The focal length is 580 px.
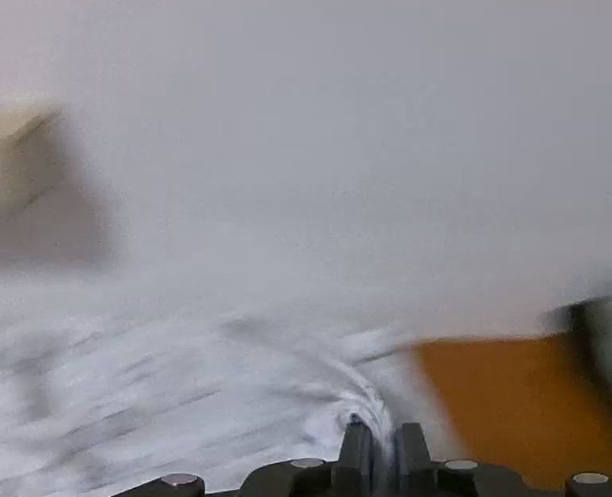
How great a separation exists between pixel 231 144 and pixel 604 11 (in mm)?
176

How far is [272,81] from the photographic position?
0.766ft

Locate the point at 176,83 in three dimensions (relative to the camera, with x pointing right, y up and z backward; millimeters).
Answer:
(-53, 66, -229)

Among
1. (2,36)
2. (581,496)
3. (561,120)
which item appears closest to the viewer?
(581,496)

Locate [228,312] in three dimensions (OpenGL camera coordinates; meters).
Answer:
(-0.037, -0.030, -0.278)

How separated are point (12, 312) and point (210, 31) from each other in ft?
0.536

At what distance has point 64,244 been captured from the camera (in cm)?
25.8

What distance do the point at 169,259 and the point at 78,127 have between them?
0.073 metres

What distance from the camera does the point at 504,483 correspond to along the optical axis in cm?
8.9

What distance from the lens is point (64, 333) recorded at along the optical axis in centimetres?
25.7

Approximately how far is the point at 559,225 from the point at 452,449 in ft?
0.418

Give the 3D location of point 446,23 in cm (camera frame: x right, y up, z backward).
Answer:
(5.6, 9.4, -22.8)

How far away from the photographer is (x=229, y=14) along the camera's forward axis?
21.8cm

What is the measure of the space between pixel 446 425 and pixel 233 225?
0.415 ft

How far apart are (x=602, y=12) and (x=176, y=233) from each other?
217 mm

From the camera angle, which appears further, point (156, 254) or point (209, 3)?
point (156, 254)

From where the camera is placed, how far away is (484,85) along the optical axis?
242 mm

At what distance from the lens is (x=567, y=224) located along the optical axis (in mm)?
279

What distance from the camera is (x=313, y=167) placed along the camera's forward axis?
0.831 feet

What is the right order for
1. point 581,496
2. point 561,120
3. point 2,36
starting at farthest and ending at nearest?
point 561,120
point 2,36
point 581,496

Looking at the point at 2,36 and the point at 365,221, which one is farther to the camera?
the point at 365,221

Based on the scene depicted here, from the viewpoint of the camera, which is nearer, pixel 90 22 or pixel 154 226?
pixel 90 22

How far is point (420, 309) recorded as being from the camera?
0.292 meters
